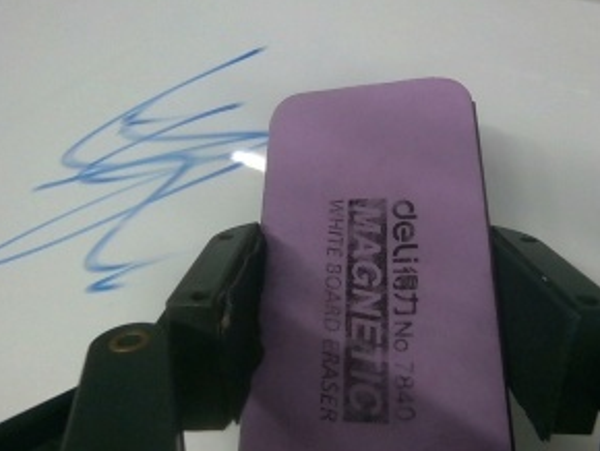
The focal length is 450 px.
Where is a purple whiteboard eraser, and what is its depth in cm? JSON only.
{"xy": [377, 406], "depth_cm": 7.7}
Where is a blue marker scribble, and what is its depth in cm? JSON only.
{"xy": [160, 154], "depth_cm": 15.3}
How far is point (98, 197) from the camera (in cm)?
15.1
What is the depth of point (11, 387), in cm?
13.1
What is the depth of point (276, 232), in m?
0.09
